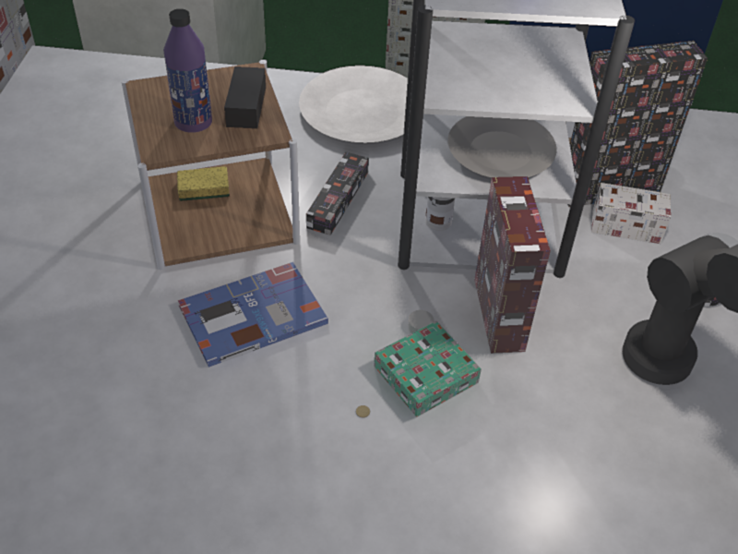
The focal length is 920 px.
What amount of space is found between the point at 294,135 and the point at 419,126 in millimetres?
524

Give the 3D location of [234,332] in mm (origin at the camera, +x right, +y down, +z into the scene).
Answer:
(-215, 89, 1477)

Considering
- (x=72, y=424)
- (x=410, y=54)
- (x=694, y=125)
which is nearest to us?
(x=72, y=424)

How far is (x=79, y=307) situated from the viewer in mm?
1522

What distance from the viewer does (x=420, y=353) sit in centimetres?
143.2

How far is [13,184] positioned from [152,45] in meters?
0.96

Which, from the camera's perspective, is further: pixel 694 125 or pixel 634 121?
pixel 694 125

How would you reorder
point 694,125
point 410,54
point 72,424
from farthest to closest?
1. point 694,125
2. point 410,54
3. point 72,424

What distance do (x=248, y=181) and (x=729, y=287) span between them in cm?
88.8

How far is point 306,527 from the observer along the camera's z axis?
126.4 centimetres

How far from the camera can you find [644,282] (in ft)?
5.25

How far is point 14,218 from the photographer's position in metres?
1.66

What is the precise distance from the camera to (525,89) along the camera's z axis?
1406 mm

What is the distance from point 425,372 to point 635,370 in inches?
13.25

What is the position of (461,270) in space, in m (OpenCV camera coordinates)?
(0.161, -0.010, 1.605)

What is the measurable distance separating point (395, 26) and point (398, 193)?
129.9 centimetres

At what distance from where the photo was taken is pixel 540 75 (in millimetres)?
1432

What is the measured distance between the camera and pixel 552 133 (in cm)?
159.8

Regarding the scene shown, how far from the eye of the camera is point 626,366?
4.835ft

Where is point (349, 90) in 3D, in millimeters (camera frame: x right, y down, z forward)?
(-42, -392, 1948)

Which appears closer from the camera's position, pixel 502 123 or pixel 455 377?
pixel 455 377

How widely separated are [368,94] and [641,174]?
59.0 cm

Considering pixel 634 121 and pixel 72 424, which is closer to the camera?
pixel 72 424
